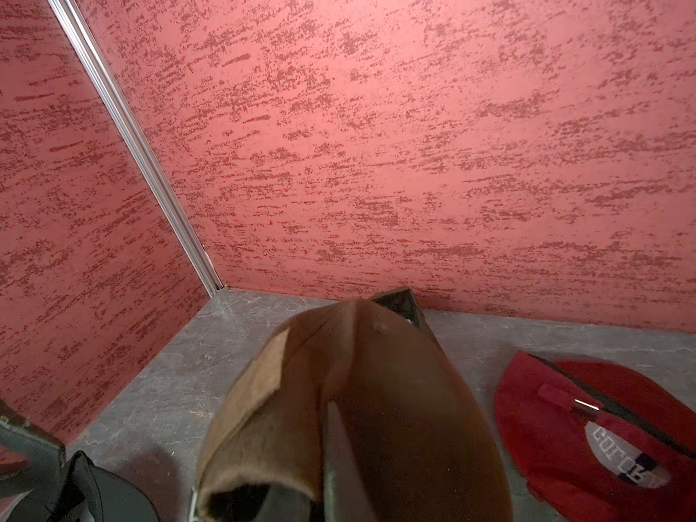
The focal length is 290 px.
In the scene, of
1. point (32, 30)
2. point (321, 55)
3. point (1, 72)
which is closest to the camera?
point (321, 55)

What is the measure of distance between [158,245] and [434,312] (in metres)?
0.679

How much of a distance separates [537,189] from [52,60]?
0.869 metres

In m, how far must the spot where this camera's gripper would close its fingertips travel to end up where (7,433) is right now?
0.146

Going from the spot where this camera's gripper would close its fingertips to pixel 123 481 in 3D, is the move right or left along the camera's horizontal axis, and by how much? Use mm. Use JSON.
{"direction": "left", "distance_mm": 280}

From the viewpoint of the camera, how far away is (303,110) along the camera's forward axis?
1.517 ft

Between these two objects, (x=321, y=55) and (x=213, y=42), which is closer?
(x=321, y=55)

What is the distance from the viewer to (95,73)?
0.555m

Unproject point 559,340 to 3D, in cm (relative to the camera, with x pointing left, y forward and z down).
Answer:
(-31.5, 48.0, 11.2)

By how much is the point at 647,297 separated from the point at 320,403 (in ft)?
1.770

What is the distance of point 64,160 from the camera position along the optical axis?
52.8cm

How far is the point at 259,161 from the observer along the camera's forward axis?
55.3 centimetres

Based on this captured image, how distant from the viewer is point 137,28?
49.1 cm

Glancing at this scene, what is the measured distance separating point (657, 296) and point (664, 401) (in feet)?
0.427

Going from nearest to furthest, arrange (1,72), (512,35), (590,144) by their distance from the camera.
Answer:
(512,35), (590,144), (1,72)

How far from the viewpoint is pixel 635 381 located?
393mm

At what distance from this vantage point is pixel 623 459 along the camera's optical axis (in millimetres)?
344

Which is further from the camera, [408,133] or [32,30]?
[32,30]

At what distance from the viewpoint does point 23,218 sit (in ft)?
1.566

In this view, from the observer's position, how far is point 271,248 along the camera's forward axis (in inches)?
26.90

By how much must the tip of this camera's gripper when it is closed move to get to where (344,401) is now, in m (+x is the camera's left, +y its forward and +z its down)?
(-0.007, 0.011, -0.002)

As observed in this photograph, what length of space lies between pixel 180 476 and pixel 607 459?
21.37 inches

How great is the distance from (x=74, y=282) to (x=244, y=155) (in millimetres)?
433

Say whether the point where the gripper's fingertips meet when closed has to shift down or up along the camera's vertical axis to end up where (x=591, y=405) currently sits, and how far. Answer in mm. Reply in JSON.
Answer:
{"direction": "down", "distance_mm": 98}

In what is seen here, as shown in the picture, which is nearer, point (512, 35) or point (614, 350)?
point (512, 35)

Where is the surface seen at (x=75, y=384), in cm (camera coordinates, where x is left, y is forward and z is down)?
(57.4, 56.3, 24.3)

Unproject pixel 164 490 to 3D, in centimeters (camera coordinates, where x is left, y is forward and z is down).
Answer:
(27.1, 41.0, 31.4)
